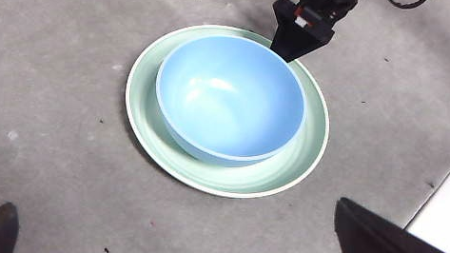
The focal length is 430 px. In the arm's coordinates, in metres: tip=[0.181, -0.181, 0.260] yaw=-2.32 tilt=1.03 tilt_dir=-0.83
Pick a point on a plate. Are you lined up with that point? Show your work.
Plate: at (152, 138)
Where the gripper would land if lowered vertically: below the image
Error right in the image ≈ 0.001 m
Error up in the image ≈ 0.175 m
Image right, in the arm's axes = (cos(yaw), sin(yaw)) = (cos(-2.32), sin(-2.32)) = (-0.681, -0.732)
Image up, in the arm's axes = (-sin(yaw), cos(yaw)) = (0.732, -0.681)
Move = error right × image right + error up × image up = 0.001 × (-0.681, -0.732) + 0.175 × (0.732, -0.681) = (0.127, -0.120) m
Goal = tip + move = (0.181, -0.181) + (0.127, -0.120) = (0.308, -0.301) m
Length of the move = √(0.127² + (-0.120)²) = 0.175 m
Lined up (within 0.02 m)? 0.175 ≥ 0.02, so no
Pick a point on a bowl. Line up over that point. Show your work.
Bowl: at (233, 93)
Where the gripper would land if lowered vertically: below the image
Error right in the image ≈ 0.085 m
Error up in the image ≈ 0.240 m
Image right, in the arm's axes = (cos(yaw), sin(yaw)) = (cos(-2.32), sin(-2.32)) = (-0.681, -0.732)
Image up, in the arm's axes = (-sin(yaw), cos(yaw)) = (0.732, -0.681)
Move = error right × image right + error up × image up = 0.085 × (-0.681, -0.732) + 0.240 × (0.732, -0.681) = (0.118, -0.226) m
Goal = tip + move = (0.181, -0.181) + (0.118, -0.226) = (0.299, -0.407) m
Length of the move = √(0.118² + (-0.226)²) = 0.255 m
Lined up before the move (within 0.02 m)? 0.255 ≥ 0.02, so no
